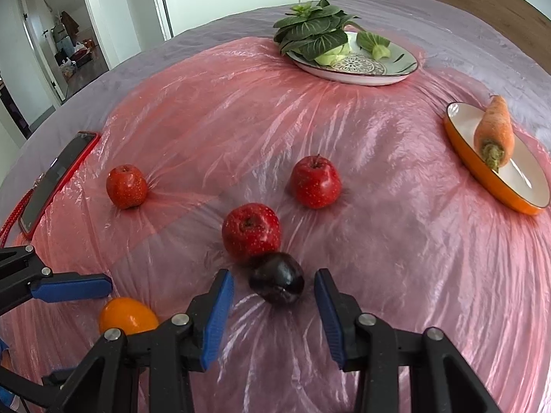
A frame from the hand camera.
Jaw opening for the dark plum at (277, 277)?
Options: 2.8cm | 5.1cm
2.8cm
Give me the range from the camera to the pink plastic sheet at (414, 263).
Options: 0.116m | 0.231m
0.116m
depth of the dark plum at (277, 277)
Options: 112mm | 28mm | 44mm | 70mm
112mm
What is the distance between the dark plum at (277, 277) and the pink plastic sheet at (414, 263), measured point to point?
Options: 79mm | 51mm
79mm
